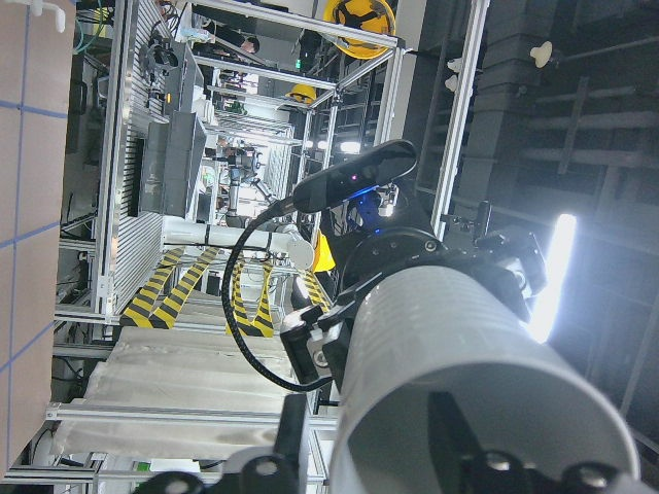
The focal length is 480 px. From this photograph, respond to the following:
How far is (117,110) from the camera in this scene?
158.8 centimetres

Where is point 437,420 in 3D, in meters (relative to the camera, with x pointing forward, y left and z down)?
(0.142, -0.031, 0.052)

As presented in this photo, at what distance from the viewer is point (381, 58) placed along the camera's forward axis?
1897mm

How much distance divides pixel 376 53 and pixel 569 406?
1.965 meters

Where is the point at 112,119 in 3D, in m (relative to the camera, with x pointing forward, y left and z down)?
(1.595, 0.742, -0.424)

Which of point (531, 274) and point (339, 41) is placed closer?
point (531, 274)

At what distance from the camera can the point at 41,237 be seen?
1009mm

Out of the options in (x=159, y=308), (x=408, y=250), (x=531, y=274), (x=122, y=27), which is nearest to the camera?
(x=531, y=274)

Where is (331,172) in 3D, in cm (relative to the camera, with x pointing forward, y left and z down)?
(30.5, 0.2, -4.7)

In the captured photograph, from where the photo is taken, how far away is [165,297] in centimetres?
228.4

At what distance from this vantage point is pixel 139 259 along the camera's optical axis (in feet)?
7.408

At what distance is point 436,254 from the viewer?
259 millimetres

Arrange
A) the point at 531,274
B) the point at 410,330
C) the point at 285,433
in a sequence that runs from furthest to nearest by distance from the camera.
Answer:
the point at 531,274, the point at 410,330, the point at 285,433

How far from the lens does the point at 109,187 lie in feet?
5.460

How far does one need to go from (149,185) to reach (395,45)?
1085 millimetres

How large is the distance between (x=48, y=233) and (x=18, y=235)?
0.533ft

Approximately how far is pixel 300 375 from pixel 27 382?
3.502 feet

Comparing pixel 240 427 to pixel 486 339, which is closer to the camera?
pixel 486 339

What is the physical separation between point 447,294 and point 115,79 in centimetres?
167.3

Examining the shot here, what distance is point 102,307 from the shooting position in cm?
179.3

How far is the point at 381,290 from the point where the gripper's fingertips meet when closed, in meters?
0.059

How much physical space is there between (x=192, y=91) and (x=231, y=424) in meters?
1.529

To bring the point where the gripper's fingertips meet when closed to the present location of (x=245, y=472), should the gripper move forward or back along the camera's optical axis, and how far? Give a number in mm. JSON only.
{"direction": "back", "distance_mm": 49}

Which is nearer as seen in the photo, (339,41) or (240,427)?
(240,427)

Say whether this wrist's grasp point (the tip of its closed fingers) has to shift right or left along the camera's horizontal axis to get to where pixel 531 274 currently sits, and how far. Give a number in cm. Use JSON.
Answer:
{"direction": "right", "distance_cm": 8.2}

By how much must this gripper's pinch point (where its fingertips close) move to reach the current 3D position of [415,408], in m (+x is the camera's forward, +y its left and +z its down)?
(0.012, -0.018, 0.000)

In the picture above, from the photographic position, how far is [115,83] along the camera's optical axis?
5.111 feet
